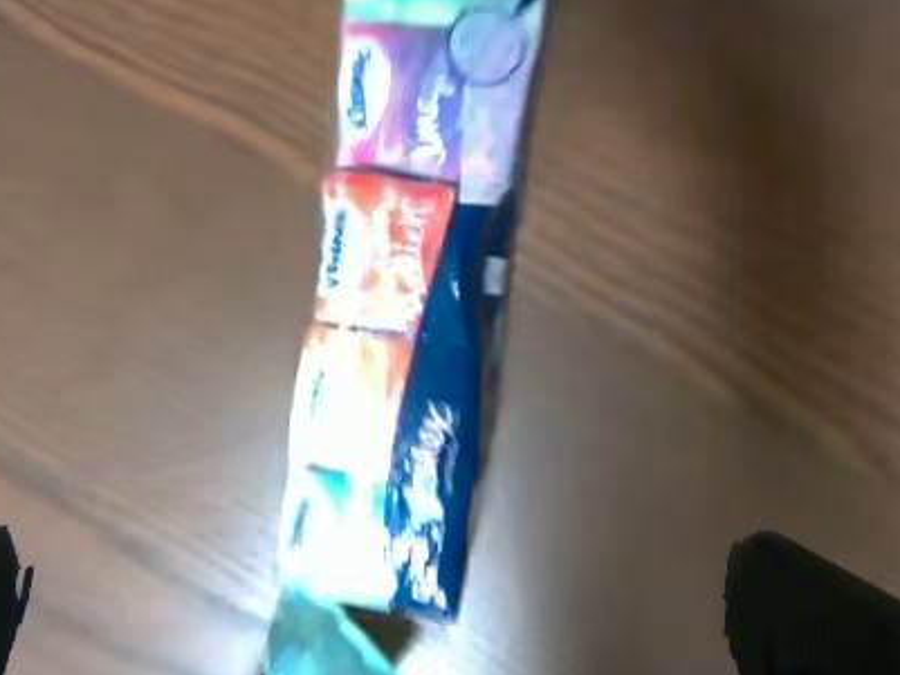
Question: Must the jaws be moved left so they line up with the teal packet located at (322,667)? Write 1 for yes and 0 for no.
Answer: 1

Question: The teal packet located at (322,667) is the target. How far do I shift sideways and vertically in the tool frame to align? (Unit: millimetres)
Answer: 20 left and 196 down

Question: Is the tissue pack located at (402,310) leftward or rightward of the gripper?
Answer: right

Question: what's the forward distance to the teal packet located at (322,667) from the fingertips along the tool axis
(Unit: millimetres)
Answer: 136

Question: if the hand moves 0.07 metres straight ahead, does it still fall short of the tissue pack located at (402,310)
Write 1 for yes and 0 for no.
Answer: 1

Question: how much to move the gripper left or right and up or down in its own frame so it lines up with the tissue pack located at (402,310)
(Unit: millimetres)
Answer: 11 right and 41 down

